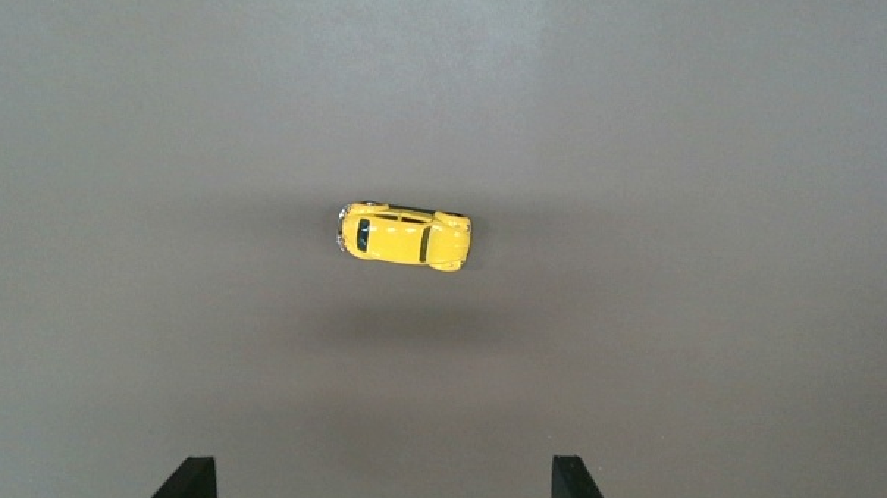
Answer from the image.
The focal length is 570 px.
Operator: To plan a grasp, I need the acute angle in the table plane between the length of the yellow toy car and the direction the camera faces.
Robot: ~77 degrees.
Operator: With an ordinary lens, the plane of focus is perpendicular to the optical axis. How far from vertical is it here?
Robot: ~75 degrees.
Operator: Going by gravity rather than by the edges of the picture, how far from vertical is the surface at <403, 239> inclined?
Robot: ~88 degrees.
